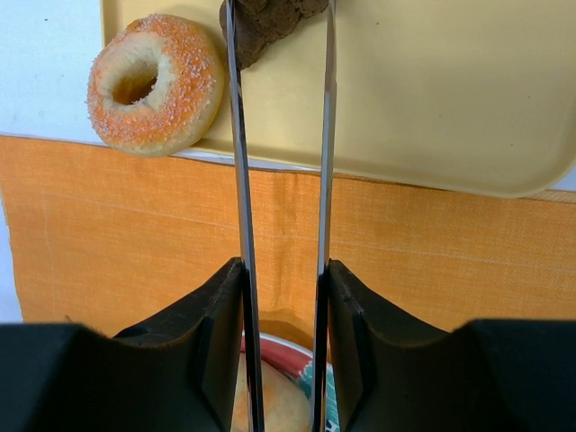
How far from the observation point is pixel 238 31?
20.2 centimetres

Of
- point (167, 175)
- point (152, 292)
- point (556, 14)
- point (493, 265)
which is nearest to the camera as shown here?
point (556, 14)

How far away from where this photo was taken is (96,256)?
0.319 meters

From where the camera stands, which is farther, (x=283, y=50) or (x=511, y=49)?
(x=283, y=50)

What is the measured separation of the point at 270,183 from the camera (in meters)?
0.252

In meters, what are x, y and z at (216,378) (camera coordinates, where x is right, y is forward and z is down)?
(-0.017, 0.088, 0.041)

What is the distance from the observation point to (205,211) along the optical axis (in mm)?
274

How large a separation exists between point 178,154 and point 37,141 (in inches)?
5.38

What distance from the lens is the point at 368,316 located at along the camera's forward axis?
82 millimetres

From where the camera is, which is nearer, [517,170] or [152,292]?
[517,170]

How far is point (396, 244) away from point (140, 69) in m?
0.203

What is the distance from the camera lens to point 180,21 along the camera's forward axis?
216 millimetres

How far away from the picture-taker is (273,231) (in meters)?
0.262

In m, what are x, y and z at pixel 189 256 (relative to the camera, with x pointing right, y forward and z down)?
(-0.078, 0.290, 0.034)

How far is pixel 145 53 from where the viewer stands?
217 mm

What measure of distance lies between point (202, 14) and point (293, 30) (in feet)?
0.205

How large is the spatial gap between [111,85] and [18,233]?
212 mm

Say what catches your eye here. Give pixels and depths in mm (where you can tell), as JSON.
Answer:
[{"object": "yellow tray", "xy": [432, 100], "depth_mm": 210}, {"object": "dark brown bread", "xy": [271, 17], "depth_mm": 200}, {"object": "sugared ring doughnut", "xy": [153, 83]}]
